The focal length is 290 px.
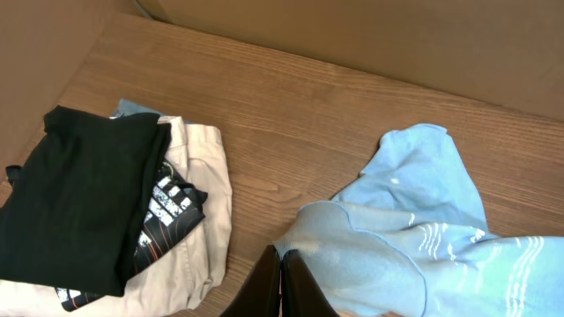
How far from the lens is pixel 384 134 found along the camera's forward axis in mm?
482

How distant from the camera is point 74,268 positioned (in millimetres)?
303

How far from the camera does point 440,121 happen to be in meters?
0.49

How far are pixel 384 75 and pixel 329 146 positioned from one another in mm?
176

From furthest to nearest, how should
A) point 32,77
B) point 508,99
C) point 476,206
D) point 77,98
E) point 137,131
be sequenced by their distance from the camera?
point 77,98, point 32,77, point 508,99, point 476,206, point 137,131

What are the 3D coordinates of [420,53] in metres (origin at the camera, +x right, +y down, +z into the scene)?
(0.217, -0.167, 0.446)

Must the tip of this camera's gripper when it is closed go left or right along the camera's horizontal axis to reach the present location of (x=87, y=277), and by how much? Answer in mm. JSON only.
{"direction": "left", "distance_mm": 207}

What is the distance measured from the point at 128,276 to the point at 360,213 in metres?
0.29

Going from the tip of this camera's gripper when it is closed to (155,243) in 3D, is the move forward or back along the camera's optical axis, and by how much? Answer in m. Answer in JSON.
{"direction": "forward", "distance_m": 0.253}

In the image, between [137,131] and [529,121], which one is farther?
[529,121]

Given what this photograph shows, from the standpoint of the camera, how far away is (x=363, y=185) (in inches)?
16.80

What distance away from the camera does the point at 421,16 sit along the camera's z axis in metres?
0.39

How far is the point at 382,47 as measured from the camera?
0.47m

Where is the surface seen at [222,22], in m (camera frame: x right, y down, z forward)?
(-0.118, -0.269, 0.559)

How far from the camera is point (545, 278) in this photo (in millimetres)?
344

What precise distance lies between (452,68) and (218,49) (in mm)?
422

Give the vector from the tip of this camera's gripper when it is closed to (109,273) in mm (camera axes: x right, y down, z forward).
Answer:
(-182, 87, 205)

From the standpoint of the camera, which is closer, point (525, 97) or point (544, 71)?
point (544, 71)

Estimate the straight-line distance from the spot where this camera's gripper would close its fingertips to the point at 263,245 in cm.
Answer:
35.8

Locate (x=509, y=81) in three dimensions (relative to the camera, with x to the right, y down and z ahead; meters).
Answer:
(0.346, -0.119, 0.432)

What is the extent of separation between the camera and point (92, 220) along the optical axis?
319 millimetres

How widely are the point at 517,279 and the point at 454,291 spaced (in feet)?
0.27

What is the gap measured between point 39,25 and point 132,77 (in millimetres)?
158

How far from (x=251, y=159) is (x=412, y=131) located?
271 millimetres

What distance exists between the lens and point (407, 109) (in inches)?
19.61

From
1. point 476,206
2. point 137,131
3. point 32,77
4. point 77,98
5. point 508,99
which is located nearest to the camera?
point 137,131

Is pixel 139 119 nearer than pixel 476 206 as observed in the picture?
Yes
